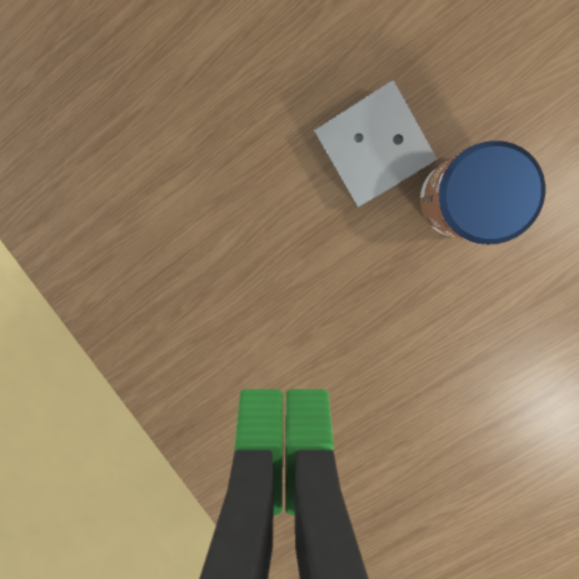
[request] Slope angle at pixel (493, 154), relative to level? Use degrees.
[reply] 0°.
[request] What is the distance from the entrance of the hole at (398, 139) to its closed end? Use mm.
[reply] 13 millimeters.
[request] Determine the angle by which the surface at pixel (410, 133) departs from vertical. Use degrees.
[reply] 89°.
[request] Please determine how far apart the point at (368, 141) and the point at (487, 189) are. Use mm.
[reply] 113 millimeters.
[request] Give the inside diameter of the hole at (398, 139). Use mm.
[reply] 8 millimeters.
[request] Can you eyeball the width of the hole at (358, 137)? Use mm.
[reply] 7 millimeters.
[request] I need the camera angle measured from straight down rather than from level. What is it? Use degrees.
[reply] 12°.
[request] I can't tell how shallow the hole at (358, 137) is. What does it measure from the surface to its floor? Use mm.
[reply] 9 millimeters.
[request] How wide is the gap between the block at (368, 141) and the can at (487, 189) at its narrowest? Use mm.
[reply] 5 millimeters.
